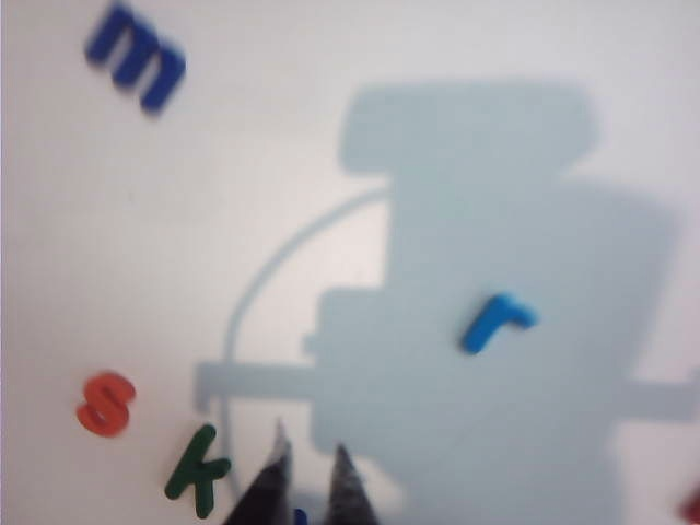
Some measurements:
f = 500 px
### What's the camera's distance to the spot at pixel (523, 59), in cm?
The spot at pixel (523, 59) has a depth from the camera of 15.9 cm.

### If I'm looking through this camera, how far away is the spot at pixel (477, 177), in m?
In this image, the depth of the spot at pixel (477, 177) is roughly 0.167 m.

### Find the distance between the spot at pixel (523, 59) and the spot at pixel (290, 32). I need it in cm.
A string stretched from the spot at pixel (523, 59) to the spot at pixel (290, 32) would measure 7.7 cm.

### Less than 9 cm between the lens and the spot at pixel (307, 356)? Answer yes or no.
No.

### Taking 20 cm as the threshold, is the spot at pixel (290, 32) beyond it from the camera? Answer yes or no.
No.

